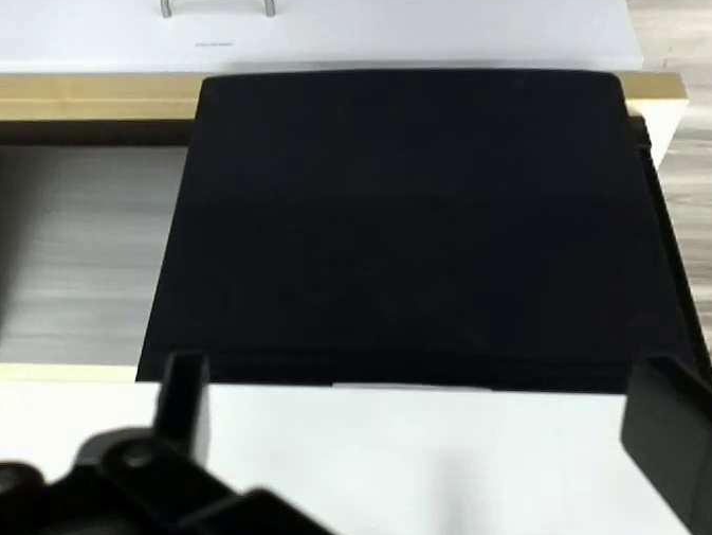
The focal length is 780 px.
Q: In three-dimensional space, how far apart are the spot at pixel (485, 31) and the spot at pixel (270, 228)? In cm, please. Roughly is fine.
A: about 37 centimeters
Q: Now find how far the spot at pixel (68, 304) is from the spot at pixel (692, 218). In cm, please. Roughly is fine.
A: about 177 centimeters
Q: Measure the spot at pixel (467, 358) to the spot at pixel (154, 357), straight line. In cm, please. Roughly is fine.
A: about 18 centimeters
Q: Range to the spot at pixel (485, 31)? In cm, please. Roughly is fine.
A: about 77 centimeters
